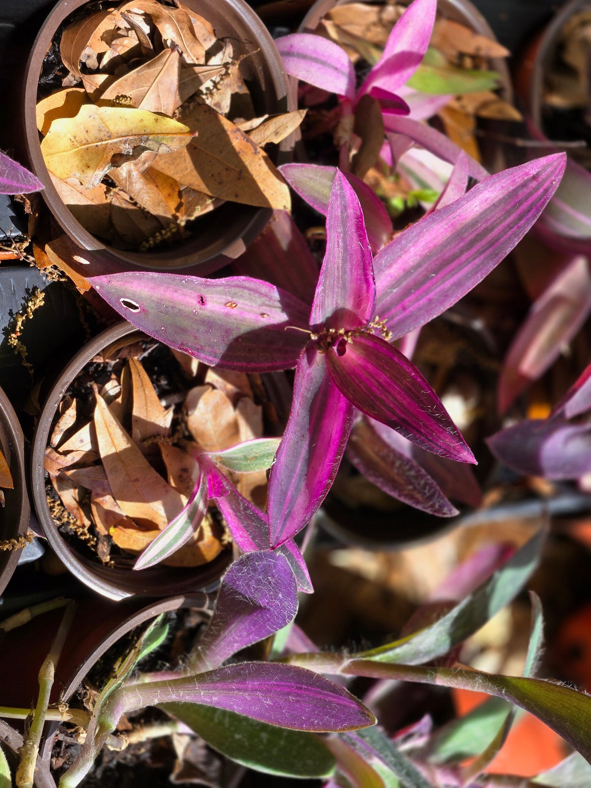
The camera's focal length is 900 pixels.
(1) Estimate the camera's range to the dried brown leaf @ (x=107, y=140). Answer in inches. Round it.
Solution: 14
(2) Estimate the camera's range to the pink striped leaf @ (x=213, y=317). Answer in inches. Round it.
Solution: 14
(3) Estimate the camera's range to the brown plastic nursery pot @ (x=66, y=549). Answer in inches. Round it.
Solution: 14
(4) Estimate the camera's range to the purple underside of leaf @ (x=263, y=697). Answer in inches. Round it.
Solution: 14
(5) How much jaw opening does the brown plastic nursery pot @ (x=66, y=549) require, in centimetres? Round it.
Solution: 9
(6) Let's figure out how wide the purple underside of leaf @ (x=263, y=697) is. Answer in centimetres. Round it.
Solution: 2
